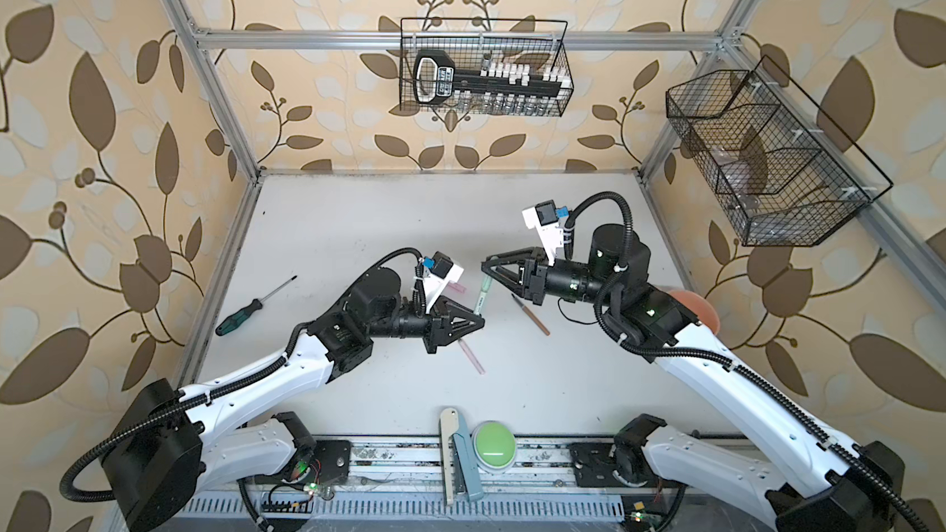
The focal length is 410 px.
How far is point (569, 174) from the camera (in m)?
1.219
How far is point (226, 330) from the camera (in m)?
0.903
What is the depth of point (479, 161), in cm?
123.6
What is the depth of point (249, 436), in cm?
57.9
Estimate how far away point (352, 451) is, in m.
0.769
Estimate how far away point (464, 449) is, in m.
0.738
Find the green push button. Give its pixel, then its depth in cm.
(494, 443), 75.0 cm
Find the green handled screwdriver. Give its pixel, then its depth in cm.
(243, 315), 92.0 cm
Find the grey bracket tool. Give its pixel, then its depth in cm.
(455, 436), 75.1 cm
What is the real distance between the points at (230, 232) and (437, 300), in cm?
76.5
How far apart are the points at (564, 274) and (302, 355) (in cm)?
38.1
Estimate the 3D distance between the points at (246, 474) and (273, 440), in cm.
5.3
